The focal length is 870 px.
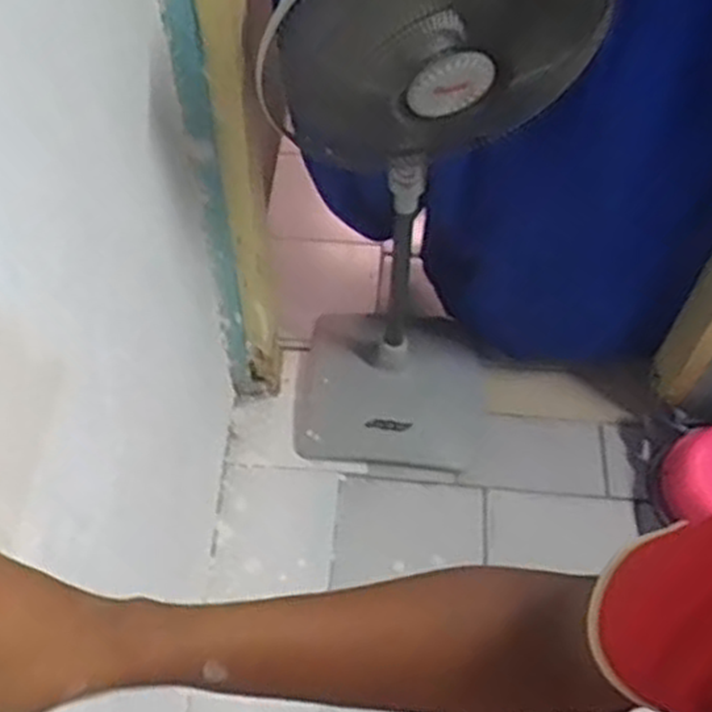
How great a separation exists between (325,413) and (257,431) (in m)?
0.147

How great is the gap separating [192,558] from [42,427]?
0.900 meters

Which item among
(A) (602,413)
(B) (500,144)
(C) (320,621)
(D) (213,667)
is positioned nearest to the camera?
(D) (213,667)

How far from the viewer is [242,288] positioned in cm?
157.9

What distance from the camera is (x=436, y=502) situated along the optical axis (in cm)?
177.0

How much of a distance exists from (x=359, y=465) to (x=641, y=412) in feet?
2.129

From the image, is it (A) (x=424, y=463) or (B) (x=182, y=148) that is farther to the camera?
(A) (x=424, y=463)

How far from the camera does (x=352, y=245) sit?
78.08 inches

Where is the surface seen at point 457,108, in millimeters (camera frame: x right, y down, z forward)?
(120, -299, 1070)

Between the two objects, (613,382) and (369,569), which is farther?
(613,382)

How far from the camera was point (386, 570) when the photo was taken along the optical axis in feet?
5.612

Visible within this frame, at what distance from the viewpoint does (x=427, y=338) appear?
71.94 inches

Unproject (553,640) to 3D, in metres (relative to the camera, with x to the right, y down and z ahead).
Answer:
(0.094, 0.137, 0.432)

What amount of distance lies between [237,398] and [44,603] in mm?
1429

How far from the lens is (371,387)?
5.977ft

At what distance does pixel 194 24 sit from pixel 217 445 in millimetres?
874

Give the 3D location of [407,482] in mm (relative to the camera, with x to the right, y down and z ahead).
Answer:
(98, 255, 1773)

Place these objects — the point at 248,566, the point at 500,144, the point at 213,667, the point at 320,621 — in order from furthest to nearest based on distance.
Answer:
the point at 248,566
the point at 500,144
the point at 320,621
the point at 213,667

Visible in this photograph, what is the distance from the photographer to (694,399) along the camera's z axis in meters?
1.892

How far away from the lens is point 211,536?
65.83 inches

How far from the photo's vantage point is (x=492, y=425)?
1819 mm

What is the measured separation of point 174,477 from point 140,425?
0.121m

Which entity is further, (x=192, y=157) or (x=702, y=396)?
(x=702, y=396)
